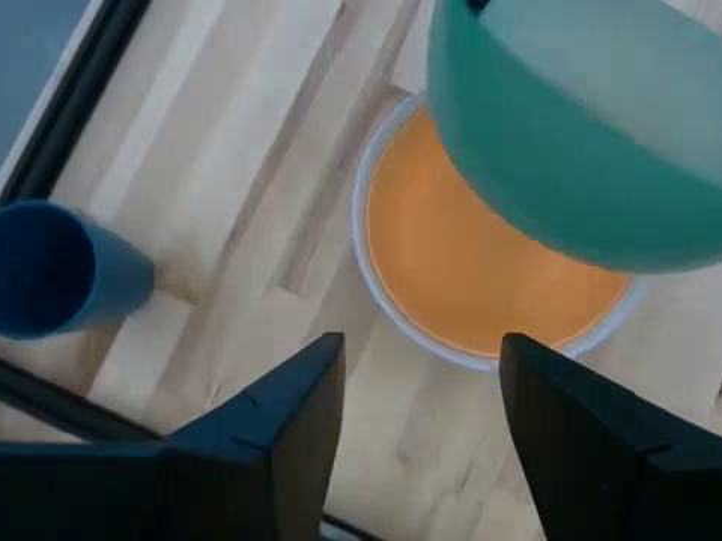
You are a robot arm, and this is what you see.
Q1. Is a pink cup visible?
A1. nope

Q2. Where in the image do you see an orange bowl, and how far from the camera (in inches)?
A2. (468, 271), 13.8 in

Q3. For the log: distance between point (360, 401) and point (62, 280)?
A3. around 9.1 in

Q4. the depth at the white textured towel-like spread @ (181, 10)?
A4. not in this picture

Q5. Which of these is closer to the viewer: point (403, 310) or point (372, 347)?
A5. point (403, 310)

